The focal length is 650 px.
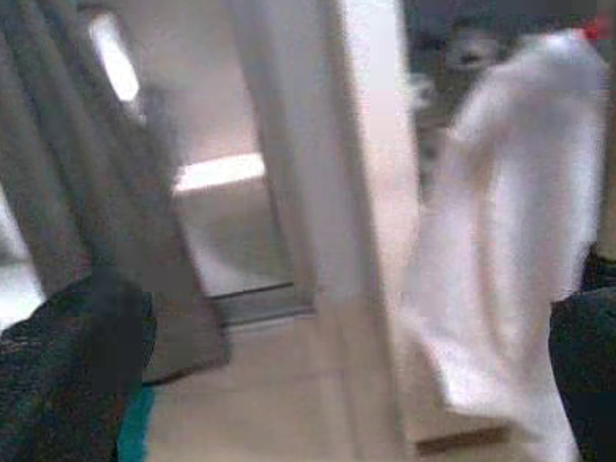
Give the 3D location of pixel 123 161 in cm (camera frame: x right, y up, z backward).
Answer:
(-28.6, 10.7, -100.0)

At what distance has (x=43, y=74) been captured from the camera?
923 mm

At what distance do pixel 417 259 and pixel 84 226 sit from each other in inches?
28.79

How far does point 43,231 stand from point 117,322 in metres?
1.006

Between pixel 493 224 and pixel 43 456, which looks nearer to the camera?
pixel 43 456

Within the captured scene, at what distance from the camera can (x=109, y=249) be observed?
1.046m

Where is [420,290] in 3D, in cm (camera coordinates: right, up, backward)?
(7.9, -4.3, -45.4)

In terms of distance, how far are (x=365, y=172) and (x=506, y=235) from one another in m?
0.391

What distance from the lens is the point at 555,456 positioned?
430 millimetres

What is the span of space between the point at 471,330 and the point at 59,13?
75.3 centimetres

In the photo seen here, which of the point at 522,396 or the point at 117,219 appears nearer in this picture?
the point at 522,396

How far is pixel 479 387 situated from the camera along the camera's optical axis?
17.67 inches

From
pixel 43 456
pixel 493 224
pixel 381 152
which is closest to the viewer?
pixel 43 456

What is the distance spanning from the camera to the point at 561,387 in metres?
0.097

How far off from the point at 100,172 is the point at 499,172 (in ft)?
2.462

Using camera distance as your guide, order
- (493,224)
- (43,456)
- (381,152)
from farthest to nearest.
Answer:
1. (381,152)
2. (493,224)
3. (43,456)

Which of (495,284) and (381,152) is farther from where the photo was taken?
(381,152)

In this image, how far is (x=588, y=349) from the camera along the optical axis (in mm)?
89

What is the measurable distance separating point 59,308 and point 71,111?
93.6 centimetres

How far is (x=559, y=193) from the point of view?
1.159ft

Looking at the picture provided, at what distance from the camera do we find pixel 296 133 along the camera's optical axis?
112.5 cm

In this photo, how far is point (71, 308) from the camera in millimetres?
79

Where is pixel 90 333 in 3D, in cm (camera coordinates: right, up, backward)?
(-2.6, -1.2, -7.5)
